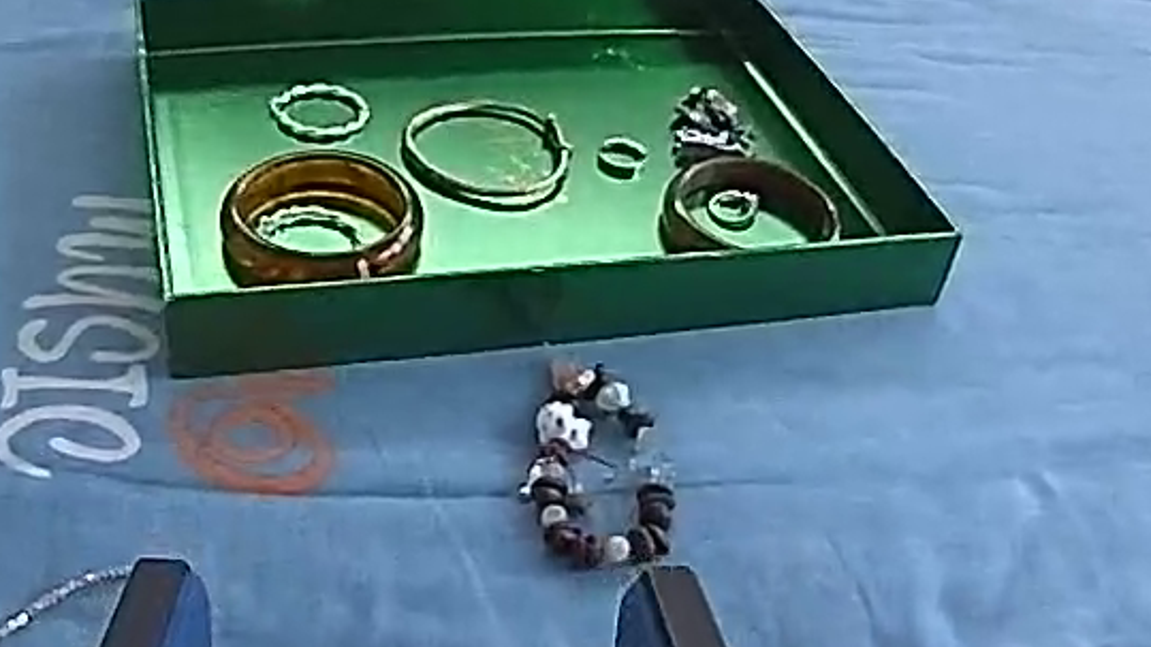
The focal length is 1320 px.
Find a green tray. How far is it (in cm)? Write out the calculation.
Location: (601, 56)
Endpoints: (153, 187), (866, 121)
Apparent size = √((866 − 153)² + (187 − 121)²) = 716 px
Physical size ≈ 30.8 cm
Depth = focal length × physical size ÷ apparent size = 1320 × 30.8 ÷ 716 = 56.8 cm
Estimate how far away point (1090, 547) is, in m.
0.397
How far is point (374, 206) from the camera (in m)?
0.507
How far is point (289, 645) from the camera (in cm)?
36.0
